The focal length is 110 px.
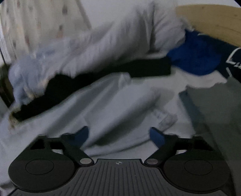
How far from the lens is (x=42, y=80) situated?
1.819ft

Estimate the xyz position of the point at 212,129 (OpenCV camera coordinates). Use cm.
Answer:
(18.7, 5.1, 17.0)

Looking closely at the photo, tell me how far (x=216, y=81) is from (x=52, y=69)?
837 millimetres

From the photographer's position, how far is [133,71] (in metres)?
0.521

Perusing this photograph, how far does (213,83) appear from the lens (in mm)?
346

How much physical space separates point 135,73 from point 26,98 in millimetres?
765

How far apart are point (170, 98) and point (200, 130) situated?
6.40 inches

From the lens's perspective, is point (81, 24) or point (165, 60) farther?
point (81, 24)

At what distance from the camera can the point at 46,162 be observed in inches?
1.93

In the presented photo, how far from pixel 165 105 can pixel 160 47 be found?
501 millimetres

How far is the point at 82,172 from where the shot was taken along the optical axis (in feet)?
0.158

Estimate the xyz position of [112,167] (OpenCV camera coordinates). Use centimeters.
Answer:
(-0.4, 3.4, 5.4)

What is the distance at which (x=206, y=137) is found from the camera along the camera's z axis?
17.2cm

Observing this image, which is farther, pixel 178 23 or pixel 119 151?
pixel 178 23

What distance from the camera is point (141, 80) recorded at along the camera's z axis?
0.461 metres

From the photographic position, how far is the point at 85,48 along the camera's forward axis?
0.607m

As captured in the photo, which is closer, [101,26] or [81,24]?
[101,26]
